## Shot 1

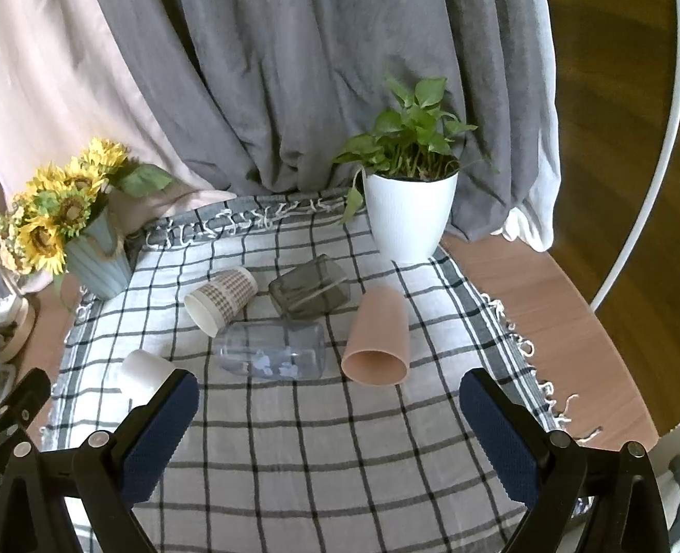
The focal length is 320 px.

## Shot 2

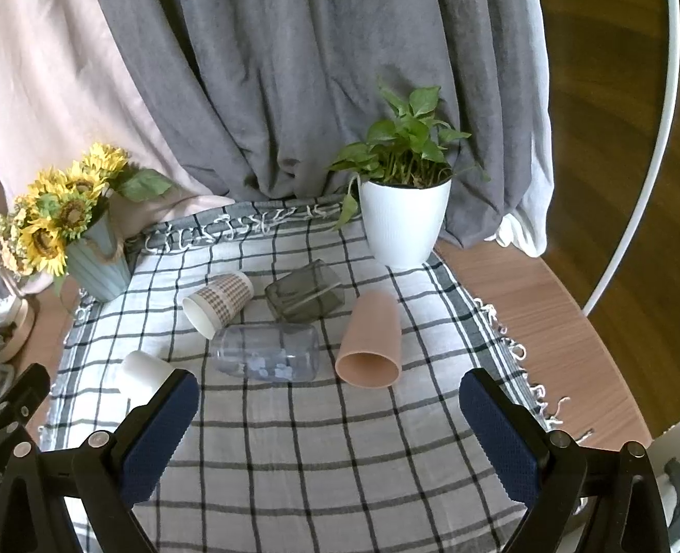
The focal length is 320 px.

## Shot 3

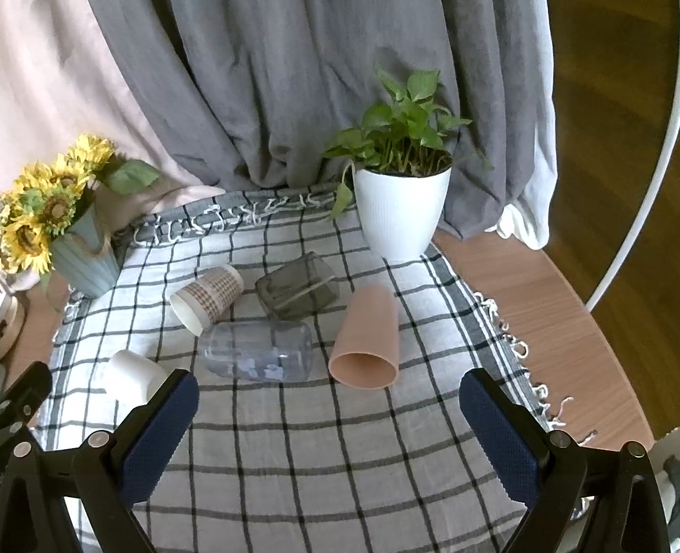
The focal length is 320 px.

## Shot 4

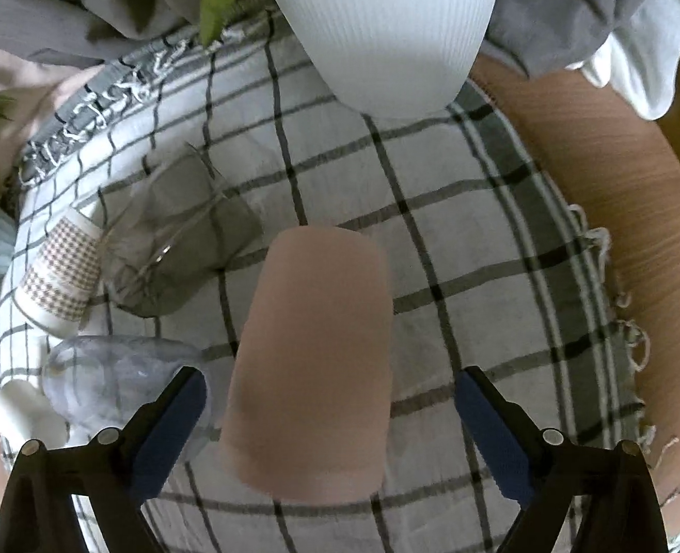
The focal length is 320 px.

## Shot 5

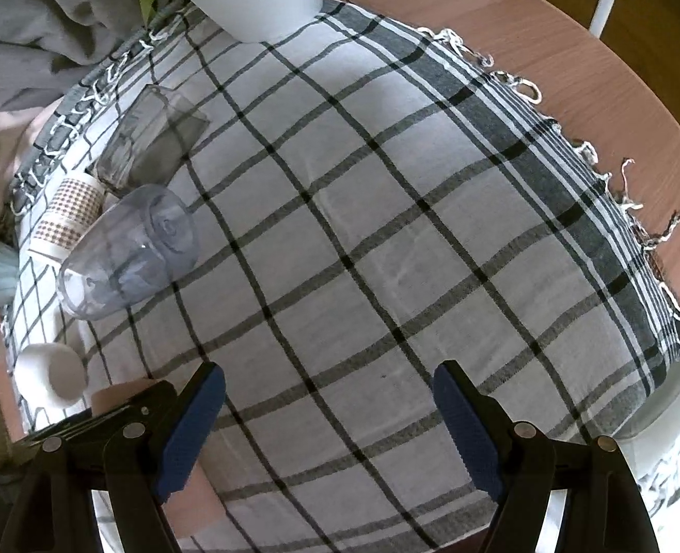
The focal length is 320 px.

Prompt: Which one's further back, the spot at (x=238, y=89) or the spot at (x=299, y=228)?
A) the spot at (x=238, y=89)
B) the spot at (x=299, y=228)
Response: A

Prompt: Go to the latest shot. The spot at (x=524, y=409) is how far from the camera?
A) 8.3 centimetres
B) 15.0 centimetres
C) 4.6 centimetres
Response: B

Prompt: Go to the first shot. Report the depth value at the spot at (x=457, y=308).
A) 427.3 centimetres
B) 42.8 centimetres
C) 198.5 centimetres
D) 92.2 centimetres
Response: B

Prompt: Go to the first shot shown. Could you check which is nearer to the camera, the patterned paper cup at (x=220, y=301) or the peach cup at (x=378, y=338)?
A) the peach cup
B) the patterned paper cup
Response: A

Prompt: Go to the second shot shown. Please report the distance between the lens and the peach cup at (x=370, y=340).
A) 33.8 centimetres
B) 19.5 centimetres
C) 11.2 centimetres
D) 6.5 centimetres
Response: A

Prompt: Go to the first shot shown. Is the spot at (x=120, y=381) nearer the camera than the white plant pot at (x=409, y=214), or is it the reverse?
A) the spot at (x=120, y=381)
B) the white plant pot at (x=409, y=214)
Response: A

